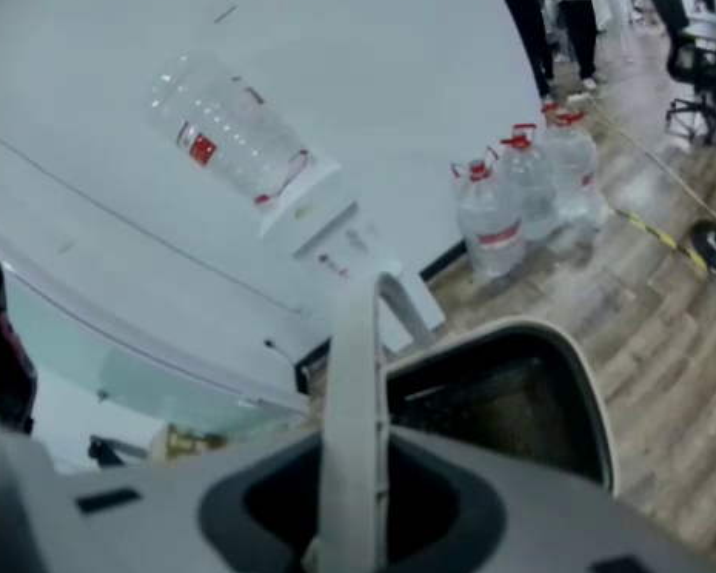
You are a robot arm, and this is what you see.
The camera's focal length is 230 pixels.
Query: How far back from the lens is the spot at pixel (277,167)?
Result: Approximately 66.3 cm.
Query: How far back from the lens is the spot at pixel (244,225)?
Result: Approximately 80.8 cm.
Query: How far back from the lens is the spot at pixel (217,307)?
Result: Approximately 96.0 cm.
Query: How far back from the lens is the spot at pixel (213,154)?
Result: Approximately 47.8 cm.
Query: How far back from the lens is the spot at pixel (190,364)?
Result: Approximately 80.0 cm.
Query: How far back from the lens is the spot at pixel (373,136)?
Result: Approximately 76.4 cm.
